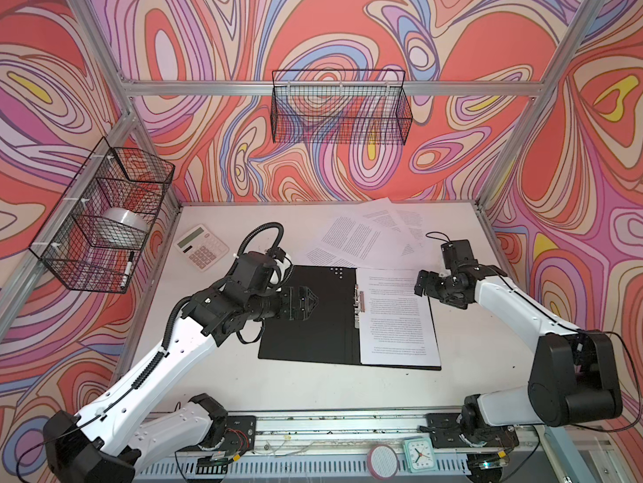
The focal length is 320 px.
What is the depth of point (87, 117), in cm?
79.8
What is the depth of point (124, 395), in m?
0.413
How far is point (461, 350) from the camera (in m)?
0.880
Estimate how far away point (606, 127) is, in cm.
74.8
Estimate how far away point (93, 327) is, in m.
0.811
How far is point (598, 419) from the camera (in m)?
0.442
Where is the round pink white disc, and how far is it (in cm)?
(383, 461), 67.9 cm
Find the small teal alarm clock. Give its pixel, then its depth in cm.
(419, 453), 70.5 cm
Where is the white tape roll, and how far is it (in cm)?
(124, 219), 75.2 cm
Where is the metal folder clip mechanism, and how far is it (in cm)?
(359, 295), 97.3 cm
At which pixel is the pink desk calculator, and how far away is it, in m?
(199, 244), 1.071 m
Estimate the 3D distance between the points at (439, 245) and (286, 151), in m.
0.623
